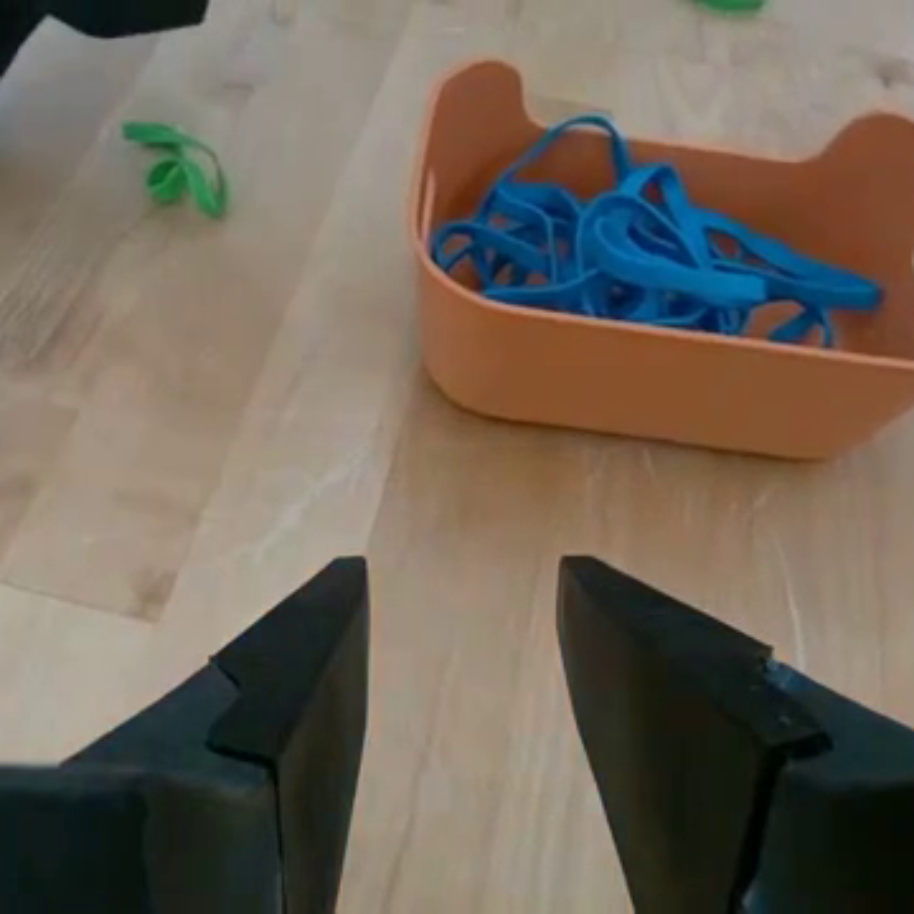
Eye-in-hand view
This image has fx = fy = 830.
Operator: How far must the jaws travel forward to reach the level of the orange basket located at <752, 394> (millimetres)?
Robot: Something like 111 mm.
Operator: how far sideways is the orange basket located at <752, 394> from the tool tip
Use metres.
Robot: Close to 0.084 m to the right.
